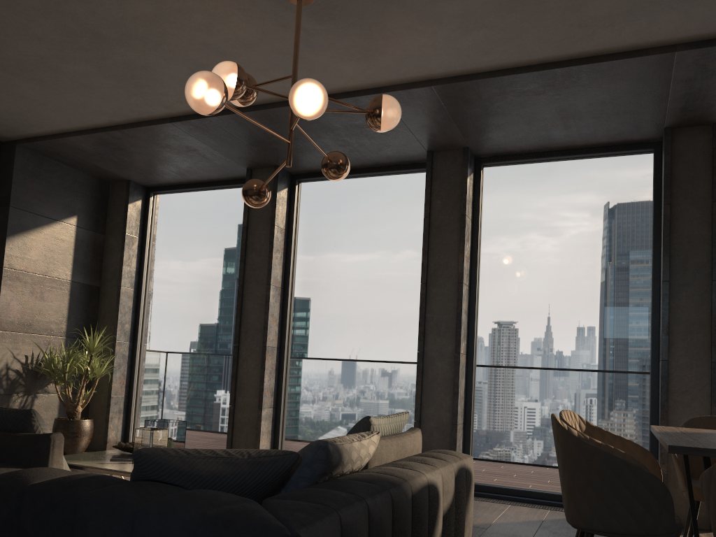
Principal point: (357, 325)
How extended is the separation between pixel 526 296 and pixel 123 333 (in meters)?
4.33

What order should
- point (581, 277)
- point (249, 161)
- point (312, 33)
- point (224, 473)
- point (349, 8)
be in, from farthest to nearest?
point (249, 161)
point (581, 277)
point (312, 33)
point (349, 8)
point (224, 473)

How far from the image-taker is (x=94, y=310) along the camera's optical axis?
22.6 feet

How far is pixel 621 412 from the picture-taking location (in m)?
4.97

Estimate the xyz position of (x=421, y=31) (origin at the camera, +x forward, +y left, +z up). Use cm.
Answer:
(374, -39, 178)

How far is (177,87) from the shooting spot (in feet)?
15.3

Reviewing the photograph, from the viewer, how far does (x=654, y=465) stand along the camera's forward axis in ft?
10.7

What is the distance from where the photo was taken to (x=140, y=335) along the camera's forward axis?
23.0 feet

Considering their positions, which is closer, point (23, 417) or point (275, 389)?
point (23, 417)

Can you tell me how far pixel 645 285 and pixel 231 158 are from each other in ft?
12.9

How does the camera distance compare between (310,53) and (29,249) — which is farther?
(29,249)

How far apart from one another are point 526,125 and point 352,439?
3.53m

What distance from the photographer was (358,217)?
608 centimetres

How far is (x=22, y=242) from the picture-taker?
6.04 meters

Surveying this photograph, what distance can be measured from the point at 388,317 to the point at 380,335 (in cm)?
18

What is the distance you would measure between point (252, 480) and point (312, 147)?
13.9ft

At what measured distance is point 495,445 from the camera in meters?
5.34

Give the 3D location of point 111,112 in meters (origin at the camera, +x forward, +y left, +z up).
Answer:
(5.21, 2.08, 1.79)

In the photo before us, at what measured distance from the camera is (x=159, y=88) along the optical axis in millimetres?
4707

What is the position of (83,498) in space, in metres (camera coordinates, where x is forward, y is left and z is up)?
(1.72, 0.76, -0.48)

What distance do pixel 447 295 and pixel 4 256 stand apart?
4.19 meters

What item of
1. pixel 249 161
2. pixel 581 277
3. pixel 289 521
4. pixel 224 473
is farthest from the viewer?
pixel 249 161

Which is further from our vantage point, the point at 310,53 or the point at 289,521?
the point at 310,53
